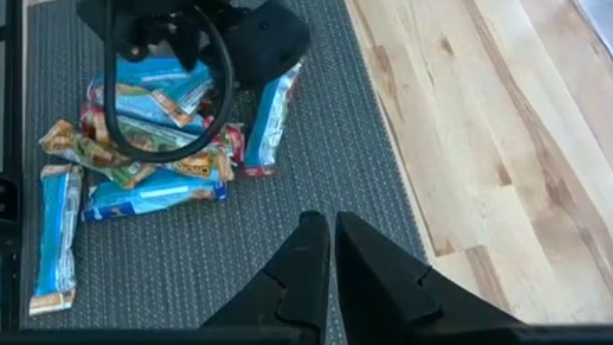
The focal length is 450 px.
* **point <243, 131> camera range (inches):** 17
* **point <248, 174> camera range (inches):** 17
* **point <549, 207> camera range (inches):** 16
* **point <321, 252> camera range (inches):** 3
* **point <106, 290> camera range (inches):** 16
